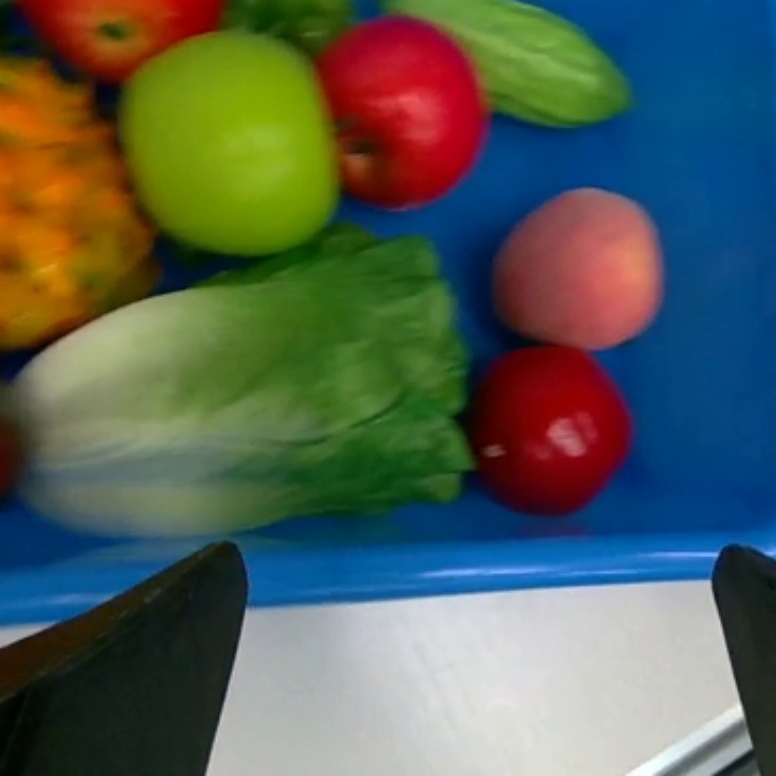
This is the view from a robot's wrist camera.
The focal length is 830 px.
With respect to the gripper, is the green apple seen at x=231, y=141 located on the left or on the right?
That's left.

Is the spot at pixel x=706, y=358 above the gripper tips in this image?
Yes.

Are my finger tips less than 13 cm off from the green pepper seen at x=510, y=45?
no

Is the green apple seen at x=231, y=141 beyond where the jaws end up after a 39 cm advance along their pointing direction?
no

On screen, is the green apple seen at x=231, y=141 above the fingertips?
Yes.

